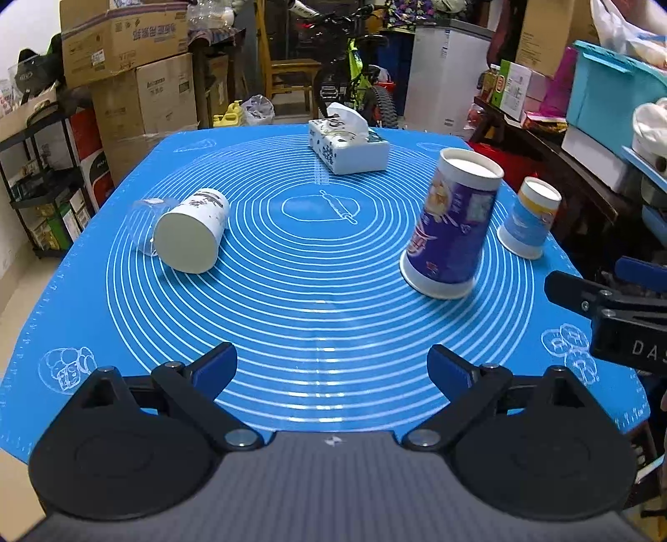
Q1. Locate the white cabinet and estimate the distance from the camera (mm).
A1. <446, 75>, 1236 mm

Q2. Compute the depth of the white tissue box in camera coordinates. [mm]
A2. 418 mm.

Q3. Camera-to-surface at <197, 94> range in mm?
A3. 1142 mm.

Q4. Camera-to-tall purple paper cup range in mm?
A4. 238 mm.

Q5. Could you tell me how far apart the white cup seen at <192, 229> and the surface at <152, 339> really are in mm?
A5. 104 mm.

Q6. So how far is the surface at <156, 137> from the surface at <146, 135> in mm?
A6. 45 mm.

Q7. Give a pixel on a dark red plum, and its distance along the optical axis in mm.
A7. Not found.

